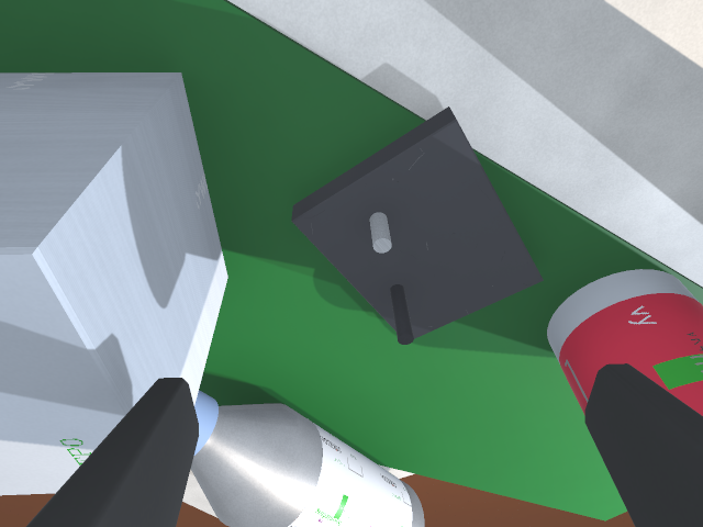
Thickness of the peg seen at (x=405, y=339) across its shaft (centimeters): 0.6 centimetres
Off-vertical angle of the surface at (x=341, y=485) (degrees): 19 deg
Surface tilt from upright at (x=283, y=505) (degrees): 55 deg
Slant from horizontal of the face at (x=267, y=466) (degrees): 61 deg
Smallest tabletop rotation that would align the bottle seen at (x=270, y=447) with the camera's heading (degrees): 33 deg
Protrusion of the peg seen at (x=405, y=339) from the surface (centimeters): 2.6 centimetres
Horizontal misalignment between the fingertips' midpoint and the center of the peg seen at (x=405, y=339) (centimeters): 4.2 centimetres
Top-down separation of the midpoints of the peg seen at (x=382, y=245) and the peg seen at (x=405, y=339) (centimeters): 3.6 centimetres
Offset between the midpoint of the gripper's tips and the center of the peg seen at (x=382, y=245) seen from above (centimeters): 0.7 centimetres
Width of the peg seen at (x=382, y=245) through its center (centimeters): 0.6 centimetres
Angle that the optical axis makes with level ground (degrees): 50 deg
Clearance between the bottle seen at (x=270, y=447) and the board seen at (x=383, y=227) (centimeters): 7.0 centimetres
